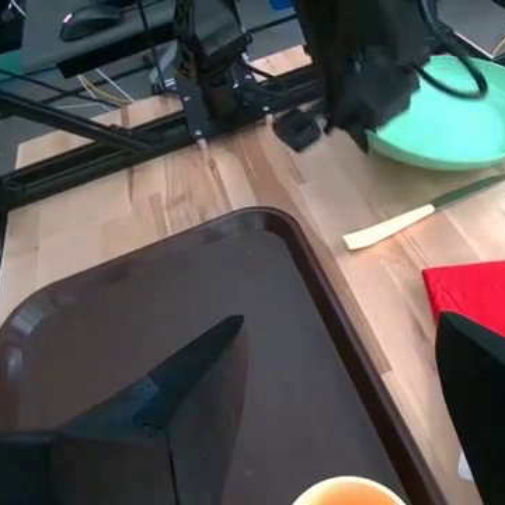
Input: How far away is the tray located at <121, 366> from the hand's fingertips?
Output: 41.3 centimeters
